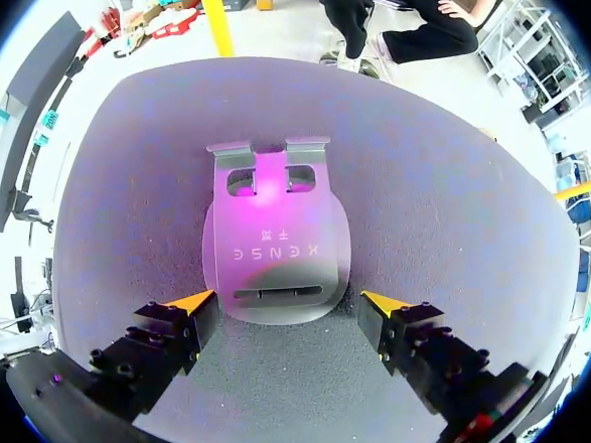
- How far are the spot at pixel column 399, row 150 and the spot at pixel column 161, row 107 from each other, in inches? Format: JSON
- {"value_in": 7.2}
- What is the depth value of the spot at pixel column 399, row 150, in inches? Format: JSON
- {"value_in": 5.1}
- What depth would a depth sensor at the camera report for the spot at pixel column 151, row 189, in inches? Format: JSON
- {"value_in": 4.6}
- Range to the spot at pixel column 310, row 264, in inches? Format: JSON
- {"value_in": 3.9}
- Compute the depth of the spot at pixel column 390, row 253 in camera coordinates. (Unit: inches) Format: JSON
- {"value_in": 4.7}
